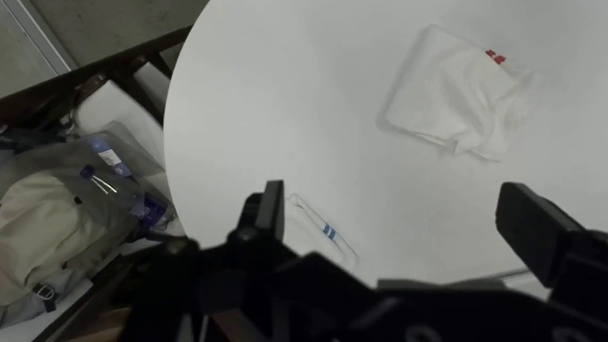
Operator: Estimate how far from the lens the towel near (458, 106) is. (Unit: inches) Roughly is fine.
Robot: 22 in
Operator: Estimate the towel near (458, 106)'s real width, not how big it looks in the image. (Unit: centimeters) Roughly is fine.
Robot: 18 cm
